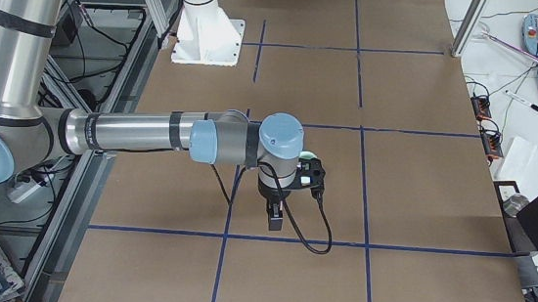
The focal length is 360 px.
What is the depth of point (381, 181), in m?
1.122
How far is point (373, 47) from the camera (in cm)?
147.4
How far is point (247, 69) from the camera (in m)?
1.397
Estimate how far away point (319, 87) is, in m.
1.348
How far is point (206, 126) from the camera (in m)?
0.615
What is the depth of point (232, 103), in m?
1.306
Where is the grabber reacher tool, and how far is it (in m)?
(509, 45), 1.636 m
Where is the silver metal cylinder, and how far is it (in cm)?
(515, 203), 109.8 cm
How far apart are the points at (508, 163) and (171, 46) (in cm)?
133.7
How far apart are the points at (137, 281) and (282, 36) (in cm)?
104.1
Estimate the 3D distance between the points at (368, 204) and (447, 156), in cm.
32.6
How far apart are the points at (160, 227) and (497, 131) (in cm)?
118.1
